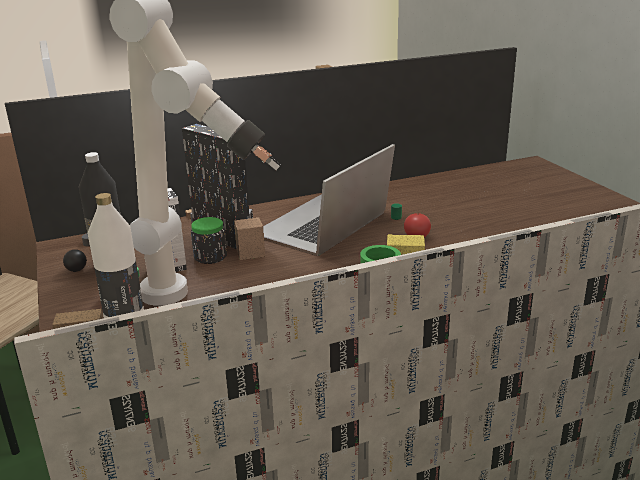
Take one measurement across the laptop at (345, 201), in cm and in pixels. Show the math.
Real size ≈ 39.0 cm
Endpoints: (282, 244), (390, 172)
Size in the image = √((390 - 282)² + (244 - 172)²) = 130 px
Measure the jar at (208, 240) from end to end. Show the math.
Real size ≈ 12.2 cm
Endpoints: (206, 217), (211, 263)
Size in the image = √((211 - 206)² + (263 - 217)²) = 46 px
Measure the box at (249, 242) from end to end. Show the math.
Real size ≈ 10.4 cm
Endpoints: (248, 219), (251, 258)
Size in the image = √((251 - 248)² + (258 - 219)²) = 39 px
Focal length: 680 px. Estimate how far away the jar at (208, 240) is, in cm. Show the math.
Distance from the camera = focal length · real size / size in the image = 680 · 12.2 / 46 = 180.3 cm
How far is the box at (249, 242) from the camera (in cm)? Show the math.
Distance from the camera = focal length · real size / size in the image = 680 · 10.4 / 39 = 181.3 cm
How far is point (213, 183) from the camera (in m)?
1.830
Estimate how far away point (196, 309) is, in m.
1.250
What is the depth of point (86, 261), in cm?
177.1
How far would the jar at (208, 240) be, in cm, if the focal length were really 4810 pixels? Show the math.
Distance from the camera = focal length · real size / size in the image = 4810 · 12.2 / 46 = 1275.7 cm
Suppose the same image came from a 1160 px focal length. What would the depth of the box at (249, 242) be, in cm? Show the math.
Distance from the camera = focal length · real size / size in the image = 1160 · 10.4 / 39 = 309.3 cm
